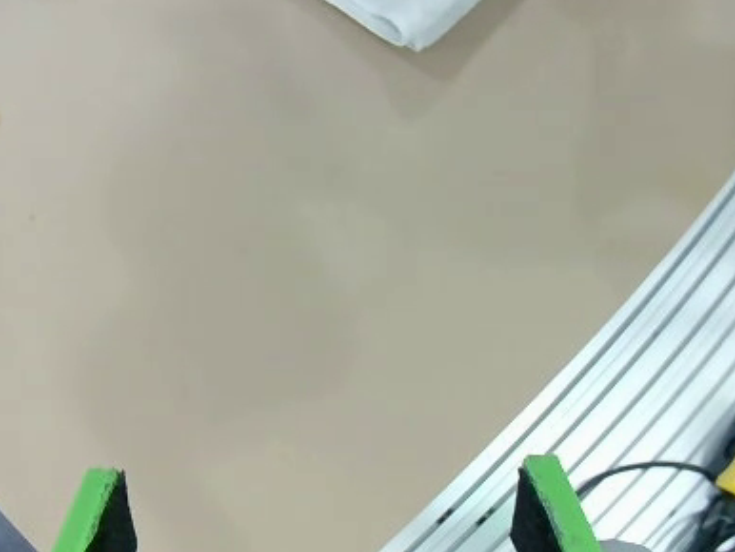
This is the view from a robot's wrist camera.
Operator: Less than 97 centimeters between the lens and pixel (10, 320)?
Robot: Yes
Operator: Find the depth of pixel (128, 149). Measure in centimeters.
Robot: The depth is 53.6 centimeters.
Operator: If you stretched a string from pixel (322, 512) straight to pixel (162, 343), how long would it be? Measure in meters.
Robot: I get 0.186 meters.
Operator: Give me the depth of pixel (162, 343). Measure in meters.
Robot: About 0.533 meters from the camera.
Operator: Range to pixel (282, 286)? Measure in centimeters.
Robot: It's roughly 52.7 centimeters from the lens.
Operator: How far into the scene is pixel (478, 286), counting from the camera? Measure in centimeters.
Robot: 51.8 centimeters, roughly.
